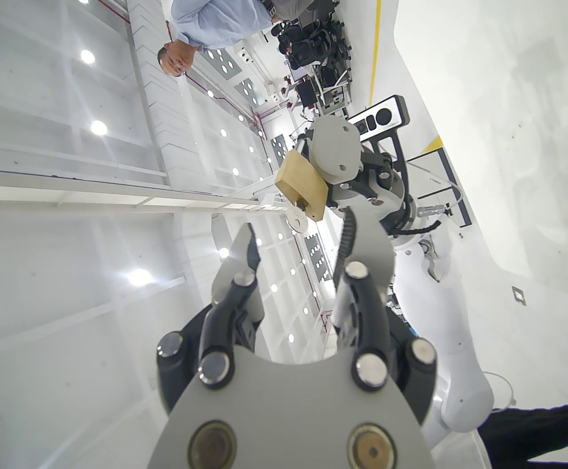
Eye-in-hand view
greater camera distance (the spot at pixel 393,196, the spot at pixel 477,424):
the spot at pixel 477,424
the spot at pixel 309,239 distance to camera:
734.7 centimeters
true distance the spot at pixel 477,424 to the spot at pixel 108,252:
366.8 centimeters
